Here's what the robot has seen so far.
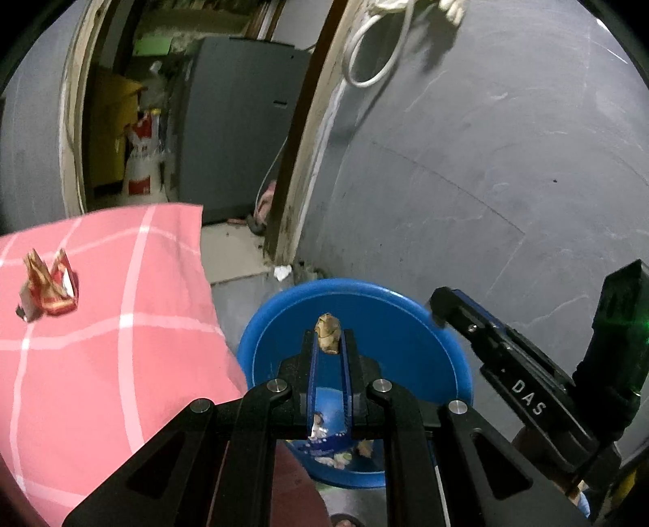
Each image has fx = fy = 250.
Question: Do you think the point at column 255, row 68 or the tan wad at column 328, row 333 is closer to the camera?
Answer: The tan wad at column 328, row 333

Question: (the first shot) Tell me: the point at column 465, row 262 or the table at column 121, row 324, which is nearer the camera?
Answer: The table at column 121, row 324

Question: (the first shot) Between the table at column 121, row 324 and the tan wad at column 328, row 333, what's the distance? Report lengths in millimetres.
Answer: 118 mm

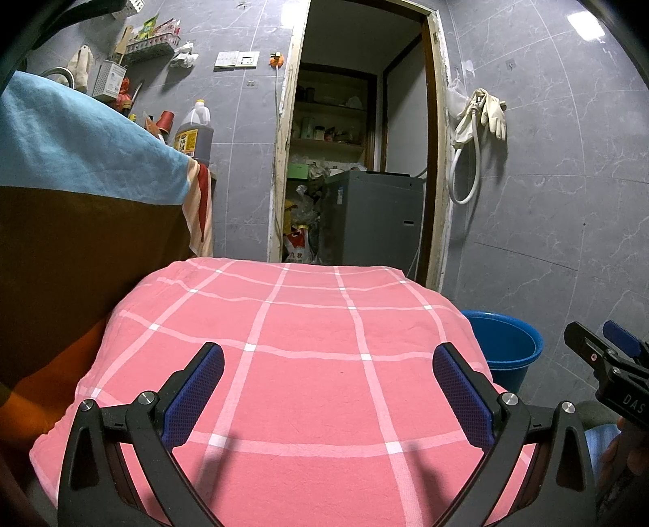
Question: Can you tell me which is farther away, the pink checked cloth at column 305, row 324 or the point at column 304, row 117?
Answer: The point at column 304, row 117

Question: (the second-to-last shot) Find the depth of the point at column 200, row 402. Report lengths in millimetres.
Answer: 66 mm

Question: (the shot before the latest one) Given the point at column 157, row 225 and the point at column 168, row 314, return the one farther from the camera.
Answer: The point at column 157, row 225

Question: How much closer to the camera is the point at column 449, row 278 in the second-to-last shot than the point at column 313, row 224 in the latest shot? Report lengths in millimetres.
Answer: 1287 mm

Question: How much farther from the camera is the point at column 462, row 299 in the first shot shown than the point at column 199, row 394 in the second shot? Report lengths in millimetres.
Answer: 58 mm

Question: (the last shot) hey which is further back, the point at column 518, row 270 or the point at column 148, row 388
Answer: The point at column 518, row 270

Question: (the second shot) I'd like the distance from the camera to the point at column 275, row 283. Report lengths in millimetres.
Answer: 413 mm

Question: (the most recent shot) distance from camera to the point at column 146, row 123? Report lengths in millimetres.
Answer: 508 mm

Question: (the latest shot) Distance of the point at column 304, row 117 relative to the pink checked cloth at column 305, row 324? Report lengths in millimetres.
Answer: 2202 mm

